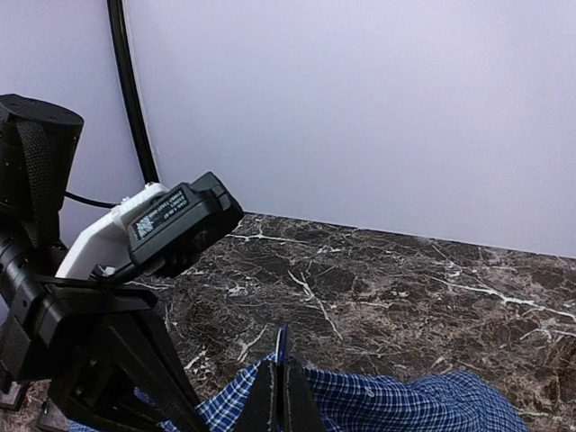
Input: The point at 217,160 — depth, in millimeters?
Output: ~714 mm
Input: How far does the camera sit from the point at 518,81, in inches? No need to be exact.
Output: ~14 in
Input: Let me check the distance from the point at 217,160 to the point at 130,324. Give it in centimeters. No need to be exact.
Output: ~62 cm
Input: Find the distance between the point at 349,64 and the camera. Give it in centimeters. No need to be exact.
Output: ~49 cm
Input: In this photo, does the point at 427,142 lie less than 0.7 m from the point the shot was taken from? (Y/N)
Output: Y
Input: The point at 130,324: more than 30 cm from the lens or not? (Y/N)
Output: N
